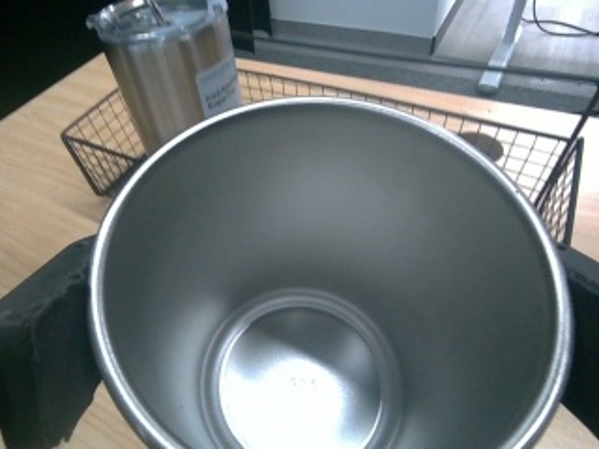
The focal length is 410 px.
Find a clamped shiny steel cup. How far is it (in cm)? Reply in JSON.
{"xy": [321, 281], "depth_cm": 11.3}
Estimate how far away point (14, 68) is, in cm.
101.6
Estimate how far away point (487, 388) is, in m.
0.075
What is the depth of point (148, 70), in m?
0.259
